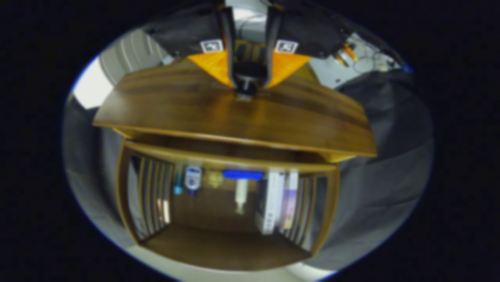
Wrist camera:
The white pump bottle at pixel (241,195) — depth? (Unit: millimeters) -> 416 millimetres
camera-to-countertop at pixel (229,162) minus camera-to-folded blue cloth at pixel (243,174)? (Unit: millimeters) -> -160 millimetres
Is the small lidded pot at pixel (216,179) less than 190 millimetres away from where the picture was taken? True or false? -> false
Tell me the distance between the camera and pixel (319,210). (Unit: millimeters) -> 659 millimetres
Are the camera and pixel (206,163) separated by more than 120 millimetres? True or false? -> true
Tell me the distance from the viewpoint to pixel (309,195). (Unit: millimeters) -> 361 millimetres
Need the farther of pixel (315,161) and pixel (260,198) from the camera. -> pixel (260,198)
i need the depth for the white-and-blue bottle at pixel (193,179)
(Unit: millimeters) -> 420 millimetres
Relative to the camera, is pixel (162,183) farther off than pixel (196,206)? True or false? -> false
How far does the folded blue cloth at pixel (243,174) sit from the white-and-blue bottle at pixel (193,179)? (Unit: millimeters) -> 195 millimetres
